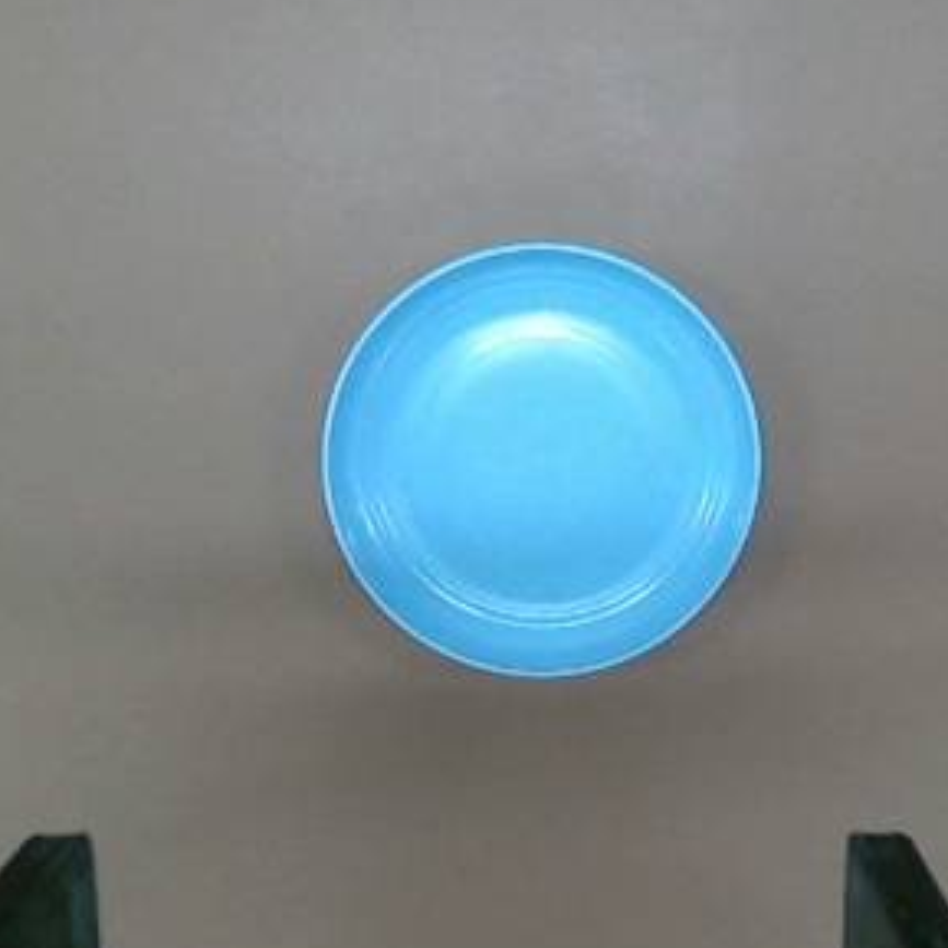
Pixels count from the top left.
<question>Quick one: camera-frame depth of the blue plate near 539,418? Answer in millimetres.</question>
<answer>592 mm.</answer>
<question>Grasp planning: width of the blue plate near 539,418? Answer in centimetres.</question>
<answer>19.7 cm.</answer>
